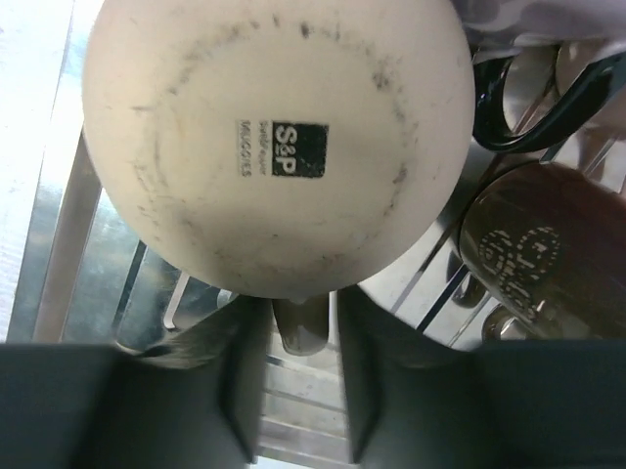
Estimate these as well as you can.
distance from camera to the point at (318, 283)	94 millimetres
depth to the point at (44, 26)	135 millimetres
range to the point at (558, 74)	156 millimetres
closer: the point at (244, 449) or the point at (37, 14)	The point at (244, 449)
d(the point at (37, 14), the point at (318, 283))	138 millimetres
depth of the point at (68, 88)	145 millimetres
